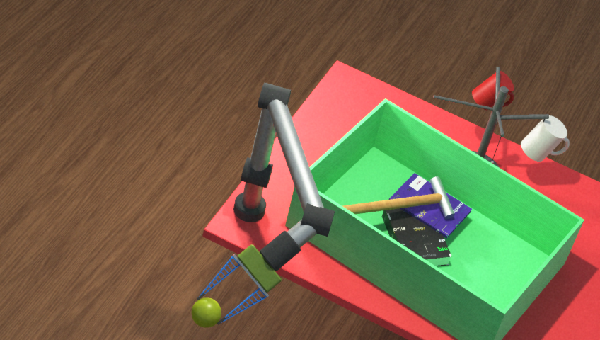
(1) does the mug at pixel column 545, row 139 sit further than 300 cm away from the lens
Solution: Yes.
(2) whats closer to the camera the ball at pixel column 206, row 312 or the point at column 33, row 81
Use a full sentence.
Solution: Weighing the ball at pixel column 206, row 312 against the point at column 33, row 81 for camera distance, the nearer is the ball at pixel column 206, row 312.
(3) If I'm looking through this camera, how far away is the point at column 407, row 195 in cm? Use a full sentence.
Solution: Seen from the camera, the point at column 407, row 195 lies at a depth of 380 cm.
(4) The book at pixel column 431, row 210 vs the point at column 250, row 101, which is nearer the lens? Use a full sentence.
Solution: When the book at pixel column 431, row 210 and the point at column 250, row 101 are compared by distance to the camera, the closer is the book at pixel column 431, row 210.
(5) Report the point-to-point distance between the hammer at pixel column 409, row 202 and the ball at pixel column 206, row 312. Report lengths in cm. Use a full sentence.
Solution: Going straight from the hammer at pixel column 409, row 202 to the ball at pixel column 206, row 312 covers 69 cm.
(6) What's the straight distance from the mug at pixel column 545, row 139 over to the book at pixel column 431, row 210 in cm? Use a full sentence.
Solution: Taking depth into account, the mug at pixel column 545, row 139 and the book at pixel column 431, row 210 are 35 cm apart.
